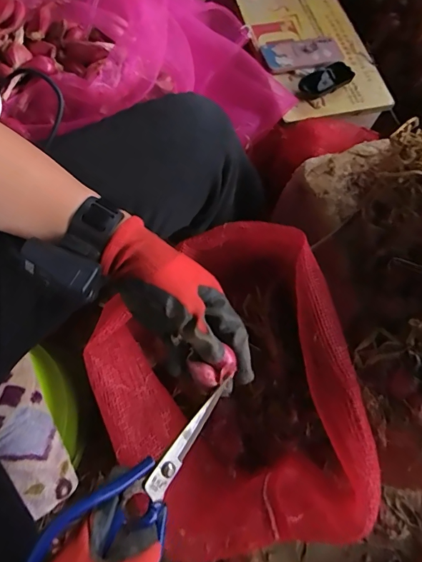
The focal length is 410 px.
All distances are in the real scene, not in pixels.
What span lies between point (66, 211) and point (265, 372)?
38.3 centimetres

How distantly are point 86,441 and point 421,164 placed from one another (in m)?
0.666

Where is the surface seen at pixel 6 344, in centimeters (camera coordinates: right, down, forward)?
(-20.9, 6.3, 41.0)

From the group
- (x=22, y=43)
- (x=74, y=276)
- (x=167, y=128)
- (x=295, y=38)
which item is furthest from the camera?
(x=295, y=38)

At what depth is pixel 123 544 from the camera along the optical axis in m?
0.297

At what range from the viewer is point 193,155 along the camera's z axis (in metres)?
0.396

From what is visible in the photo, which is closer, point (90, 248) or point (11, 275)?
point (90, 248)

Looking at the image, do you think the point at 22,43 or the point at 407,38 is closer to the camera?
the point at 22,43

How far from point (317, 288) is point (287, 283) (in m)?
0.131

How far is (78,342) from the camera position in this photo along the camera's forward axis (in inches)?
29.94

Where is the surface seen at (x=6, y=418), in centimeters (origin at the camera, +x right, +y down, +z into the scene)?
(-22.7, 14.9, 45.5)

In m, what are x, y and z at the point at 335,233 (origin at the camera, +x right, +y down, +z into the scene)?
(0.171, -0.070, 0.588)

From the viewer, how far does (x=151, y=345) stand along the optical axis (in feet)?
2.123

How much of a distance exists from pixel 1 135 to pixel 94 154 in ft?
0.280

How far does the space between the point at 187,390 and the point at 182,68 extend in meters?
0.439

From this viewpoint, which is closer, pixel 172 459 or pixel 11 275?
pixel 172 459

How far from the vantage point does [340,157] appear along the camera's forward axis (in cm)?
62.8

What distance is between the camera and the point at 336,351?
46.6 centimetres

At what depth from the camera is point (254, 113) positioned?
764 mm

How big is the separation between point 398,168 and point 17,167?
418mm

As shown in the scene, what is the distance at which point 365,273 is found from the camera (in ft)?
1.811

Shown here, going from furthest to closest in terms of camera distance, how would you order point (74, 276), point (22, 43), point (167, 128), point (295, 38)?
point (295, 38)
point (22, 43)
point (167, 128)
point (74, 276)

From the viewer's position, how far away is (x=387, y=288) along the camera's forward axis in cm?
51.3
